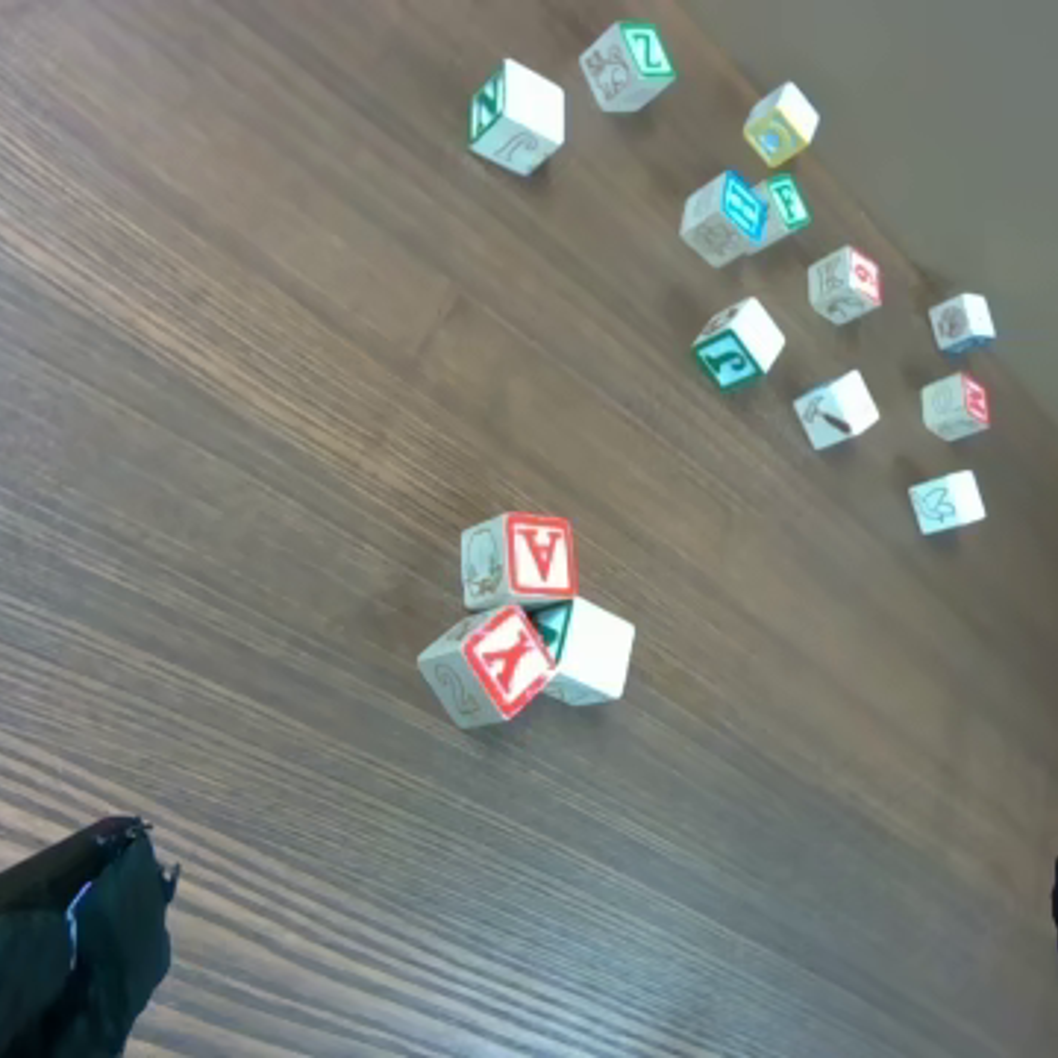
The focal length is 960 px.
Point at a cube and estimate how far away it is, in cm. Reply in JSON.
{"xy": [518, 107], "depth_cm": 39.1}
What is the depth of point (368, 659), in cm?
31.9
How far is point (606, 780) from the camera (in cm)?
37.2
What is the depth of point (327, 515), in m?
0.322
